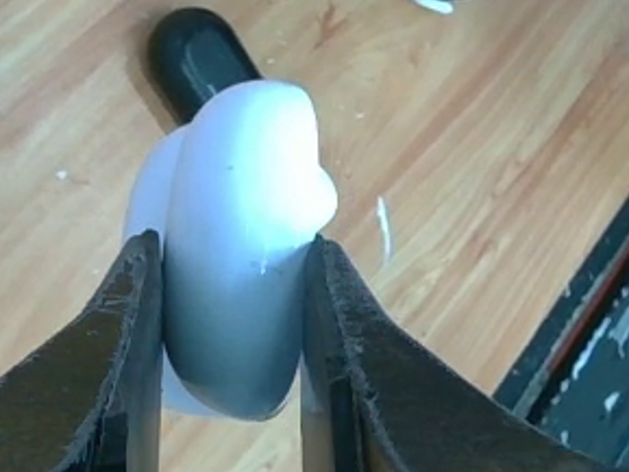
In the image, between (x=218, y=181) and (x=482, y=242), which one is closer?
(x=218, y=181)

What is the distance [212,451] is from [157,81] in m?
0.15

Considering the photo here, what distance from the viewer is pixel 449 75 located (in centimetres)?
47.0

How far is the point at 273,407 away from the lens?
141mm

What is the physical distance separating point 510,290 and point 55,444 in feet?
1.46

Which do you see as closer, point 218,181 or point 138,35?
point 218,181

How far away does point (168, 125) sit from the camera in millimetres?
379

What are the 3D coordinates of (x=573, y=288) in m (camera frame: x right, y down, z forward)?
(0.141, 0.028, 0.534)

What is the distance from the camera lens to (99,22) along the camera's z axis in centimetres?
35.8

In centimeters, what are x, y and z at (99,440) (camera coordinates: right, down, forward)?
(-1.8, 1.6, 7.7)

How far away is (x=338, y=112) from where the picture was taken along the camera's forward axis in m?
0.43

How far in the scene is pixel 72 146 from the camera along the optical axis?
35.5 centimetres

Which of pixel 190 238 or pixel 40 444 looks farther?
pixel 190 238

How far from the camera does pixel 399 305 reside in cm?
45.7

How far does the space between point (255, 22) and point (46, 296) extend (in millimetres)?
146

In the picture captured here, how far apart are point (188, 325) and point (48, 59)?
0.24 metres

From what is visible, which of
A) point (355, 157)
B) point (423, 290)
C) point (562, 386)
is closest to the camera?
point (355, 157)

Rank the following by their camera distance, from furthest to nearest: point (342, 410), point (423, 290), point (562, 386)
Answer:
point (562, 386), point (423, 290), point (342, 410)

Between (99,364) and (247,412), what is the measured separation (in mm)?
49

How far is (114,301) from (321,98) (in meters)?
0.32

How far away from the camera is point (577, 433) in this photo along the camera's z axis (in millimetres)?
537

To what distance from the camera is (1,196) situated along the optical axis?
1.114 feet

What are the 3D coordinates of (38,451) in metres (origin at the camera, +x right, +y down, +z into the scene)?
(-0.021, 0.016, 0.071)
